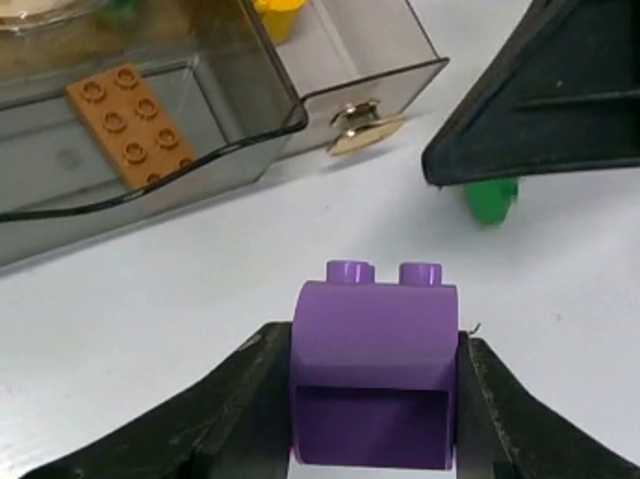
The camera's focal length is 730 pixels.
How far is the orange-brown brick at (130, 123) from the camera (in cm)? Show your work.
True size ~ 3.1 cm
Endpoints: (100, 144), (158, 104)
Size in pixels = sqrt((158 - 100)**2 + (144 - 104)**2) = 70 px
Distance from the camera = focal length * true size / size in pixels = 730 * 3.1 / 70 = 32.3 cm
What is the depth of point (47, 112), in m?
0.31
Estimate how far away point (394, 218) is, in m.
0.37
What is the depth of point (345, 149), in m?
0.34
